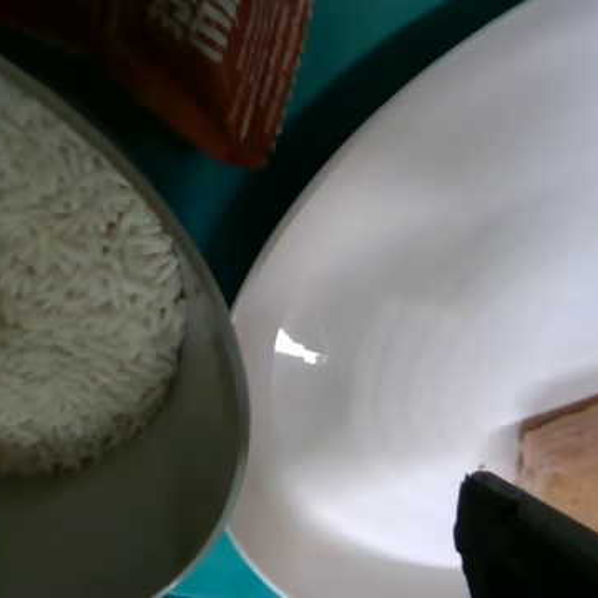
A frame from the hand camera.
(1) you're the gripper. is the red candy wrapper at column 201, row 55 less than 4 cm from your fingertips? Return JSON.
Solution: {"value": false}
